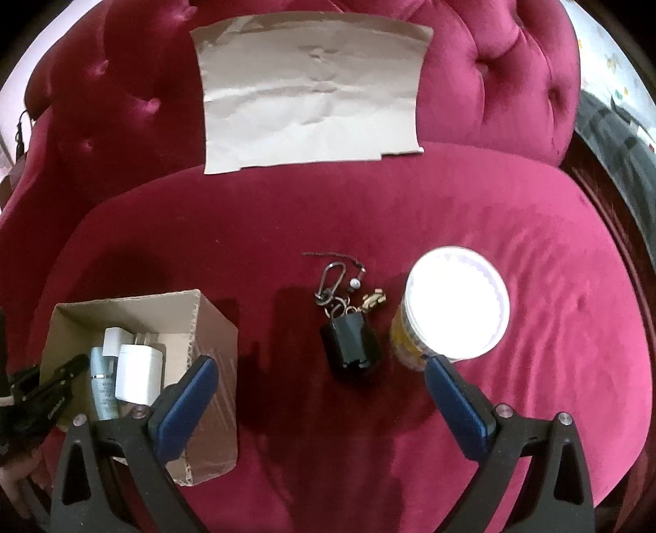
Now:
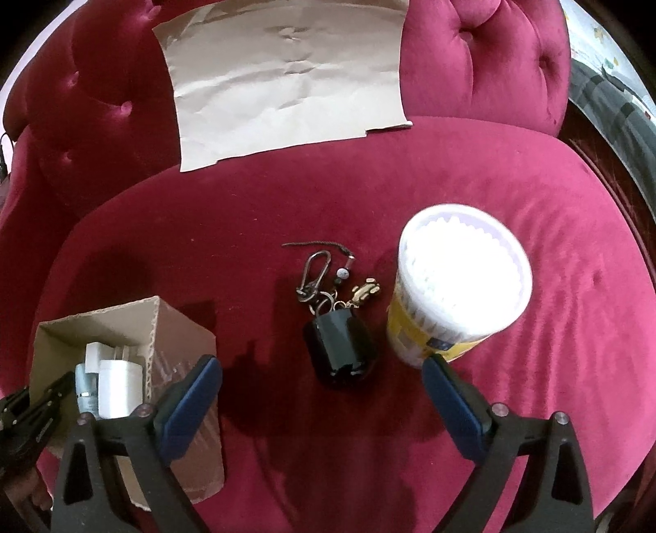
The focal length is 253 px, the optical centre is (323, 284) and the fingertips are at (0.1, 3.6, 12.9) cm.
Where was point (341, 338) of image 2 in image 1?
[354, 339]
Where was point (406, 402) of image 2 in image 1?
[403, 399]
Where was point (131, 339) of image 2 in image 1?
[152, 327]
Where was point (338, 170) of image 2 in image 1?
[353, 189]
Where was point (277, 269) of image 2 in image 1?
[296, 275]
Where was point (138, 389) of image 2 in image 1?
[159, 374]
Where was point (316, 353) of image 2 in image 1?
[331, 351]
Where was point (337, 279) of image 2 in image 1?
[350, 287]
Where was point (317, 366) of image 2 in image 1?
[331, 362]
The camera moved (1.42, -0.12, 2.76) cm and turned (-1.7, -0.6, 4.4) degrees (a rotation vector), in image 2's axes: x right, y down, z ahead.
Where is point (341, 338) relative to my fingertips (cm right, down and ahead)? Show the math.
Match in image 1: (354, 339)
Lens distortion: small
Without the rotation = (354, 339) rotated by (1.7, 0.6, -4.4) degrees = (360, 329)
Shift in x = 360 − 341 = 19 px
Pixels from centre = 360 − 323 = 37 px
Depth = (focal length × move right − pixels from centre × move ahead) / shift = (253 × 1.42 − 37 × 2.76) / 19 = (359.26 − 102.12) / 19 = 257.14 / 19 = 13.5 cm
Right of the camera = (x − centre x) × depth / focal length = (341 − 323) × 13.5 / 253 = 1.0 cm
Down from the camera = (y − centre y) × depth / focal length = (338 − 284) × 13.5 / 253 = 2.9 cm
From the fingertips = (right, down, depth) − fingertips = (1.0, 2.9, 13.5) − (0.1, 3.6, 12.9) = (0.9, -0.7, 0.6) cm
Would the fingertips close on that exact spot? maybe
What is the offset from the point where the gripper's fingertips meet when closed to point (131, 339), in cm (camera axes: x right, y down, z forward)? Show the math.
Match in image 1: (152, 327)
Lens distortion: too large to triangulate
Estimated depth ≈ 16.4 cm
Right of the camera ≈ -16.2 cm
Down from the camera ≈ 4.7 cm
From the fingertips = (right, down, depth) − fingertips = (-16.2, 4.7, 16.4) − (0.1, 3.6, 12.9) = (-16.3, 1.1, 3.5) cm
Would the fingertips close on that exact spot? no
